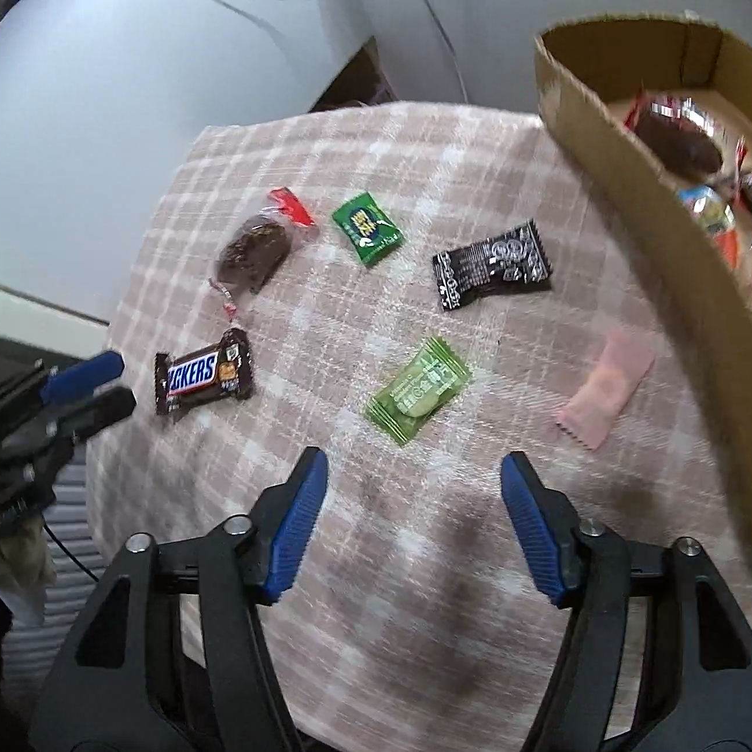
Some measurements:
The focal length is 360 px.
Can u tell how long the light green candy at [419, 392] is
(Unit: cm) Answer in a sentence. Along its longest axis, the light green candy at [419, 392] measures 4.6cm.
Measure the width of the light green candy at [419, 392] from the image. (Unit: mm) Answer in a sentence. The physical width of the light green candy at [419, 392] comes out to 24mm.
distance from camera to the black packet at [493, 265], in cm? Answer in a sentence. The black packet at [493, 265] sits 14.3cm from the camera.
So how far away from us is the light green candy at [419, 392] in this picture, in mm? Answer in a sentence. The range from the camera to the light green candy at [419, 392] is 149mm.
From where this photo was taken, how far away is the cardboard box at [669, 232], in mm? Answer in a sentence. The cardboard box at [669, 232] lies at roughly 93mm from the camera.
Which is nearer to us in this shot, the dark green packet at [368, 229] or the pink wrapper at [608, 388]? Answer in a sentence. Of the pink wrapper at [608, 388] and the dark green packet at [368, 229], the one nearer the lens is the pink wrapper.
